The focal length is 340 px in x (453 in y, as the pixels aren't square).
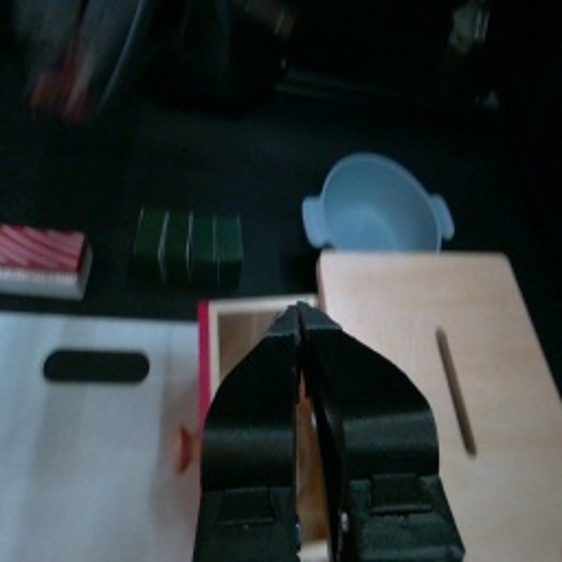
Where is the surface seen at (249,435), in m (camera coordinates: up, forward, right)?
(-0.024, 0.071, -0.006)

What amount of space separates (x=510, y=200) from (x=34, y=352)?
1.826 feet

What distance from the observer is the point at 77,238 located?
0.29 meters

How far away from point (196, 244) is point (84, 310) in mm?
104

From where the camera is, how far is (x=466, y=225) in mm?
426

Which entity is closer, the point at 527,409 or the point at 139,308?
the point at 527,409

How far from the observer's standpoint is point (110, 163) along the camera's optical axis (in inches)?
14.43

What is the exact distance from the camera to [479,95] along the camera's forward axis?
22.06 inches

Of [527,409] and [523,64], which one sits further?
[523,64]

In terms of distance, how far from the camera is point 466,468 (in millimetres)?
183

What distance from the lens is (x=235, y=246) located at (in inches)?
12.14

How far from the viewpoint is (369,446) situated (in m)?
0.07

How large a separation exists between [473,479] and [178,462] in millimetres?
166

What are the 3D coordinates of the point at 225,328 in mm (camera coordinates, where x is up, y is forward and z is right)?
(-23, 231, -36)

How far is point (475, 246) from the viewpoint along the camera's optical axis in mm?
412

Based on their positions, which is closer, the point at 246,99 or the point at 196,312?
the point at 196,312

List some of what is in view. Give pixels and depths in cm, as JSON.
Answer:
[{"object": "red-and-white toy", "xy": [38, 257], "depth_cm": 27.7}, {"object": "dark green sushi roll", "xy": [187, 238], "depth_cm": 30.4}, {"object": "blue-grey bowl", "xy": [376, 207], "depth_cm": 38.9}]

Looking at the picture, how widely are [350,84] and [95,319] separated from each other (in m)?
0.42
